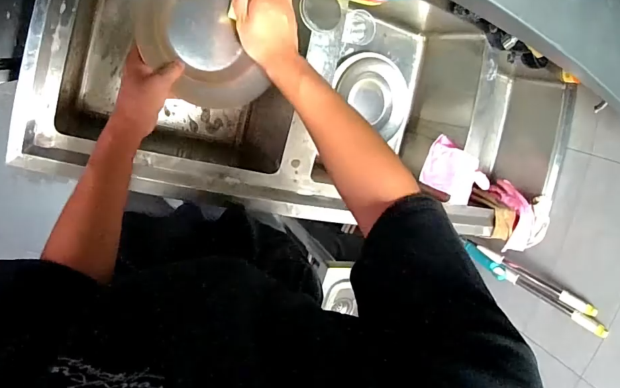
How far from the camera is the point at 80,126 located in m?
0.778

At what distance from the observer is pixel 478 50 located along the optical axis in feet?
3.024

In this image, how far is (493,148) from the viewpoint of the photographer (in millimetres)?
1362

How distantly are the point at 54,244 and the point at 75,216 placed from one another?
1.59 inches

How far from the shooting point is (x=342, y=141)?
473 mm

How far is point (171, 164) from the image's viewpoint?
0.667m

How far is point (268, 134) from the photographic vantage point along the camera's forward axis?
0.901 m

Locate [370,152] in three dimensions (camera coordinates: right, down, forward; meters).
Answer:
(0.069, -0.044, 0.465)

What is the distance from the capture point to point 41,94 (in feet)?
1.759

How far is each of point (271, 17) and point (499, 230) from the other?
35.58 inches

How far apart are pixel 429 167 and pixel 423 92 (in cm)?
22.6

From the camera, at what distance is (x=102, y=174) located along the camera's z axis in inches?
16.20

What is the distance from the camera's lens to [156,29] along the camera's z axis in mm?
470

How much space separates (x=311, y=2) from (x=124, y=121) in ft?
1.331

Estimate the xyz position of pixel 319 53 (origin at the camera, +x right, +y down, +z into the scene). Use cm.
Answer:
(2.4, -24.7, 71.8)

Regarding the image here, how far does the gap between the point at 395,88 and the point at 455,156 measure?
0.853 feet

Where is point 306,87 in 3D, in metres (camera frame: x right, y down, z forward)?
(-0.002, -0.129, 0.497)
